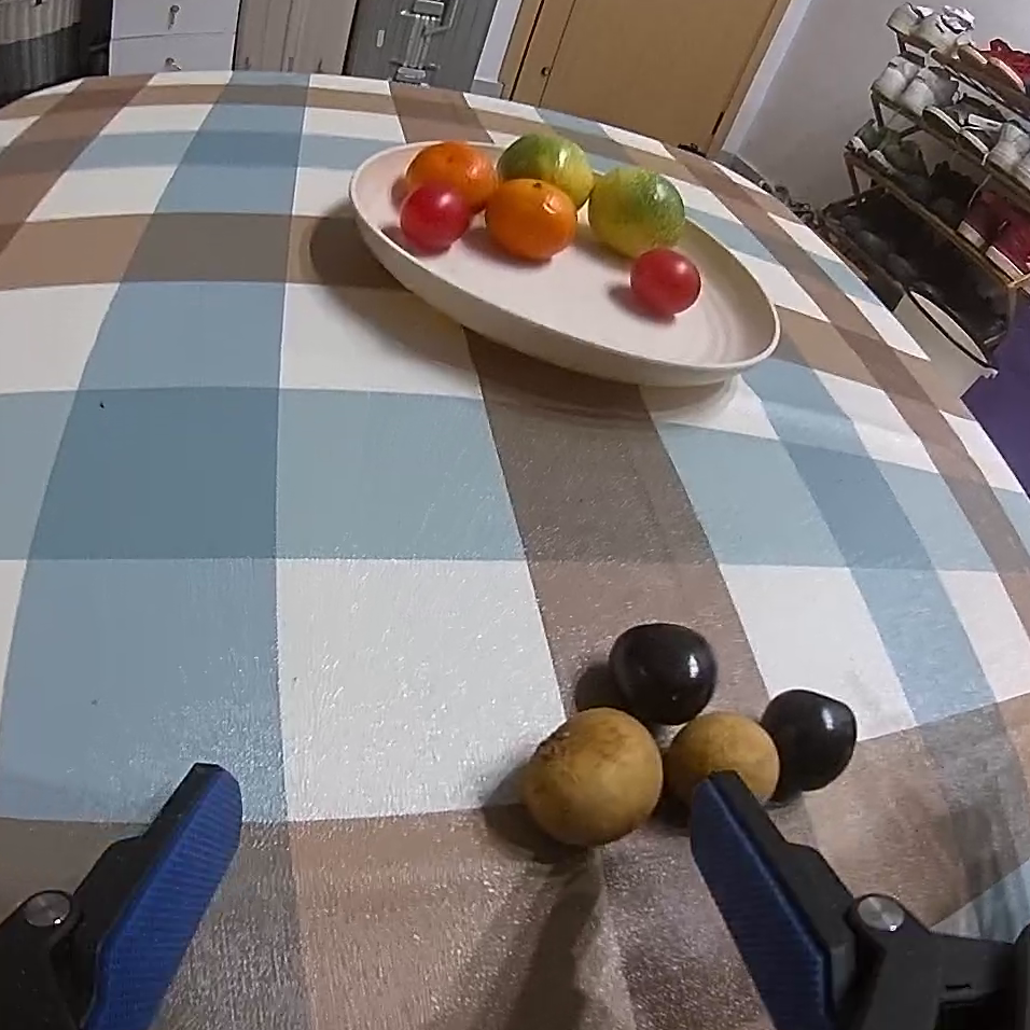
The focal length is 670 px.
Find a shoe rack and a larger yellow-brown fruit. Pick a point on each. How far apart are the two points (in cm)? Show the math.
Shoe rack: pixel (892, 121), depth ≈ 122.4 cm
Larger yellow-brown fruit: pixel (593, 782), depth ≈ 12.4 cm
Gap in the image plane ≈ 183.0 cm
Depth gap = 122.4 − 12.4 = 110.0 cm
Distance = √(gap in the image plane² + depth gap²) = √(183.0² + 110.0²) = 213.5 cm
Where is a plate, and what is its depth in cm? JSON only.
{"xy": [569, 310], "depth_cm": 25.9}
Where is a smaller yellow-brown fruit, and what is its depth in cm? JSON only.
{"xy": [712, 743], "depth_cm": 13.9}
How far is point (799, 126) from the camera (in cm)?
178.4
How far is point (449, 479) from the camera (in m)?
0.19
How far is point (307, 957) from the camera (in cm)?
11.4
